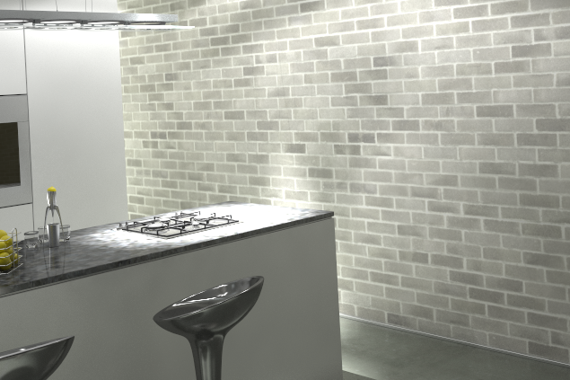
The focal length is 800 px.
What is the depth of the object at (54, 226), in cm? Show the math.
Edge pixels: (53, 186), (53, 247)
True size: about 29.2 cm
Size in the image = 247 - 186 = 61 px
Depth = focal length * true size / size in the image = 800 * 29.2 / 61 = 383.0 cm
